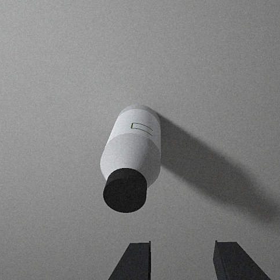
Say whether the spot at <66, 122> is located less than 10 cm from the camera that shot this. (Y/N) N
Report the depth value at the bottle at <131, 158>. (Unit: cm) About 19.1 cm.
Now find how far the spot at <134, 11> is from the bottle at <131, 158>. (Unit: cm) Roughly 14.2 cm in a straight line.
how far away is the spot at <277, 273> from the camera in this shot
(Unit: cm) I'd say 38.3 cm.
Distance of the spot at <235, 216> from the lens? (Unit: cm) That's 33.9 cm.
